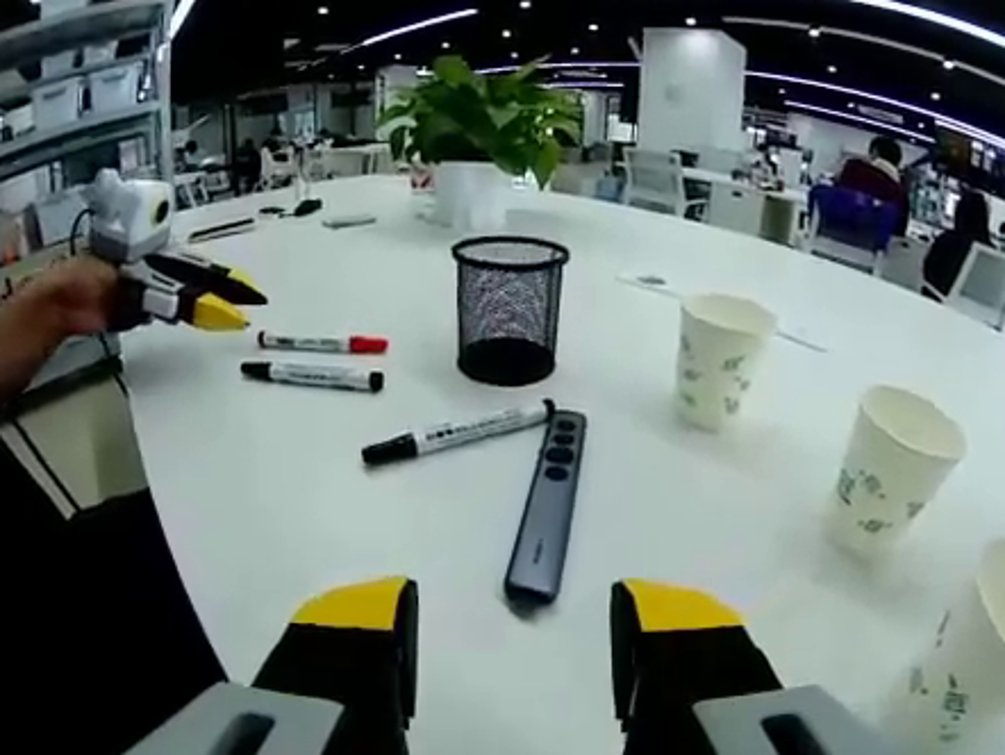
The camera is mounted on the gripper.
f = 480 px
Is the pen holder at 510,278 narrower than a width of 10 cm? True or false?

True.

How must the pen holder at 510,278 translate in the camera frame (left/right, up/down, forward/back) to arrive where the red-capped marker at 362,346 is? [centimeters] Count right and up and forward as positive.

(-12.8, -4.4, 7.9)

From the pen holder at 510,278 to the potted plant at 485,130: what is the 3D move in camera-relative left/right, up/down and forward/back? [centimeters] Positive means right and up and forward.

(-3.1, 34.0, 40.7)

